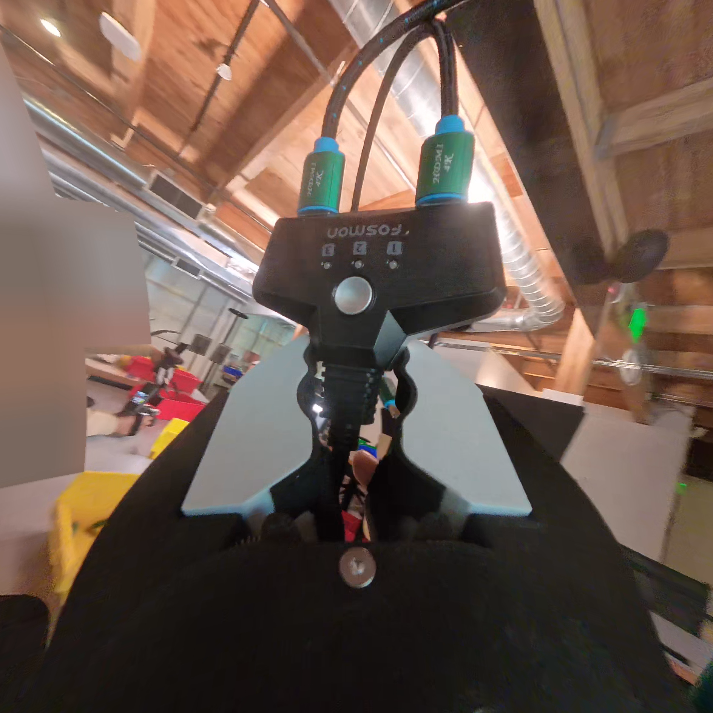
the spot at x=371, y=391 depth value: 0.1 meters
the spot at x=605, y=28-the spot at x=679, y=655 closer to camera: The spot at x=679, y=655
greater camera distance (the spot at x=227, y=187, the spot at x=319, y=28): The spot at x=227, y=187
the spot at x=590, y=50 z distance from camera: 1.7 meters
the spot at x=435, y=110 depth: 1.6 meters
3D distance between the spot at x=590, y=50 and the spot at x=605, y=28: 0.1 meters
